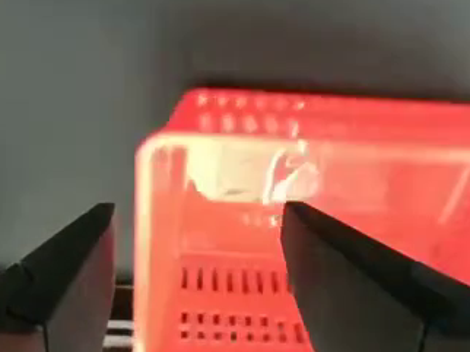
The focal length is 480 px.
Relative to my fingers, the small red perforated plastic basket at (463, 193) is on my right.
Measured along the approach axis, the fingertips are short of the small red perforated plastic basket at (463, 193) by 8.5 cm.
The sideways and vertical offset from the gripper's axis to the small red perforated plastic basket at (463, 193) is 11.4 cm to the right and 3.1 cm down.
